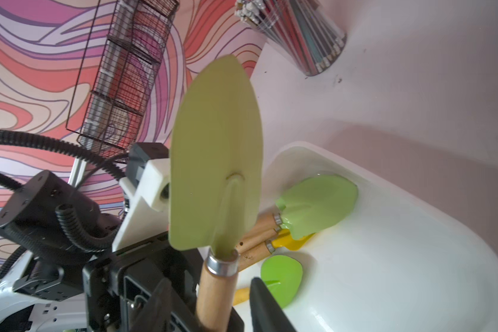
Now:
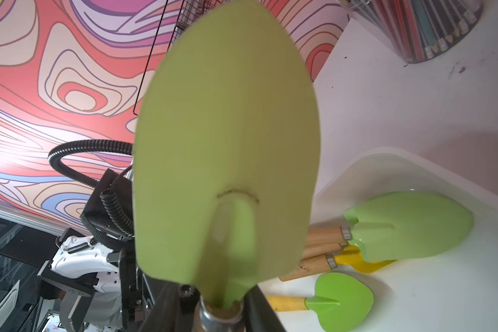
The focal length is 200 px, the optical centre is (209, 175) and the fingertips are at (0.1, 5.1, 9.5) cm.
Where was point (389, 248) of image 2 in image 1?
[309, 223]
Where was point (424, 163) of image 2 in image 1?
[322, 152]
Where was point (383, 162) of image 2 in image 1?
[297, 154]
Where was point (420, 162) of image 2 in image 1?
[320, 151]
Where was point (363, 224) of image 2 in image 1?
[289, 208]
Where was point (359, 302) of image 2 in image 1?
[293, 276]
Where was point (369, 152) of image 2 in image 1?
[286, 146]
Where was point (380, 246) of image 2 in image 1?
[303, 223]
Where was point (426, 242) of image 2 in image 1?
[332, 214]
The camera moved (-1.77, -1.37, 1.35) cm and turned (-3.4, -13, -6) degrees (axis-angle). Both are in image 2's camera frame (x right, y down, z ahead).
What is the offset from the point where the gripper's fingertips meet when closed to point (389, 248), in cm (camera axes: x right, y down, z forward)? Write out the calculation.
In image 1: (309, 223)
Lens distortion: small
Corrected for the turn = (309, 223) rotated by (3.4, 13, 6) degrees = (366, 231)
Shift in x = 366 - 389 = -23 px
Pixels from centre = 366 - 209 = 157 px
Depth = (focal length * move right - pixels from centre * move ahead) / shift = (200 * (-1.77) - 157 * 1.35) / (-23) = (-354 - 211.95) / (-23) = -565.95 / (-23) = 24.6 cm
Right of the camera: about 22.3 cm
Down from the camera: about 8.4 cm
From the fingertips = (right, down, depth) - fingertips = (22.3, 8.4, 24.6) - (0.1, 5.1, 9.5) = (22.2, 3.3, 15.1) cm
Between the fingers? no
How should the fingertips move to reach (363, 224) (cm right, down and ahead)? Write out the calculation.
In image 1: (289, 208)
Lens distortion: small
Corrected for the turn = (289, 208) rotated by (3.4, 13, 6) degrees = (343, 211)
Shift in x = 343 - 363 = -20 px
Pixels from centre = 343 - 209 = 134 px
Depth = (focal length * move right - pixels from centre * move ahead) / shift = (200 * (-1.77) - 134 * 1.35) / (-20) = (-354 - 180.9) / (-20) = -534.9 / (-20) = 26.7 cm
Right of the camera: about 20.7 cm
Down from the camera: about 6.2 cm
From the fingertips = (right, down, depth) - fingertips = (20.7, 6.2, 26.7) - (0.1, 5.1, 9.5) = (20.6, 1.1, 17.2) cm
Between the fingers? no
